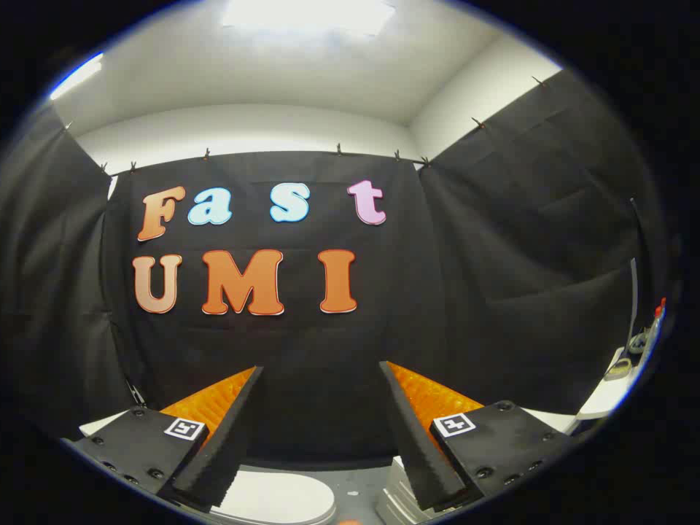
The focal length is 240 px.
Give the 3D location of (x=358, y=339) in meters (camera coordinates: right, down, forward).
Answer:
(0.044, 0.398, 1.031)

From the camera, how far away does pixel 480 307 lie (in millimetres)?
1012

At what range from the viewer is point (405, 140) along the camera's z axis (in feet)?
8.373

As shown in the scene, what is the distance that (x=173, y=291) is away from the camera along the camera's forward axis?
91.2 centimetres

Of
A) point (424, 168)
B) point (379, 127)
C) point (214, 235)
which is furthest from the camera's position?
point (379, 127)

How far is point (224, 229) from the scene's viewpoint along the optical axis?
1.044 metres

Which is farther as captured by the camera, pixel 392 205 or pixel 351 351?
pixel 392 205

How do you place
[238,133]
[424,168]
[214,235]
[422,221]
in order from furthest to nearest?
[238,133], [424,168], [422,221], [214,235]

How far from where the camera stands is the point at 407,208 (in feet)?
4.361

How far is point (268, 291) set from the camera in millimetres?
1003

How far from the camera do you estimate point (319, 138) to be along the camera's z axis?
2180 millimetres

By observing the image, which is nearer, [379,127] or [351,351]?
[351,351]

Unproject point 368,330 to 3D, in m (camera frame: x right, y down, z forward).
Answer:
(0.090, 0.356, 1.054)

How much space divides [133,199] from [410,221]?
171.0 centimetres

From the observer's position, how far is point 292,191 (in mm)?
1185

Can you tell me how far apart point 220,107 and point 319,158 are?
1.964 m

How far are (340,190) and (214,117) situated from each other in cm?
207.8

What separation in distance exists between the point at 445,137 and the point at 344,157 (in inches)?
56.37

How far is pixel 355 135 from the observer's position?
233.7 cm

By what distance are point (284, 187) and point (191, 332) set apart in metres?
0.974

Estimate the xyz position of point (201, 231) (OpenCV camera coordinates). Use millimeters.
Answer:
(-732, -187, 1018)

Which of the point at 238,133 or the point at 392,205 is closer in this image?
the point at 392,205

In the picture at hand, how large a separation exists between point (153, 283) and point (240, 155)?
98.9cm
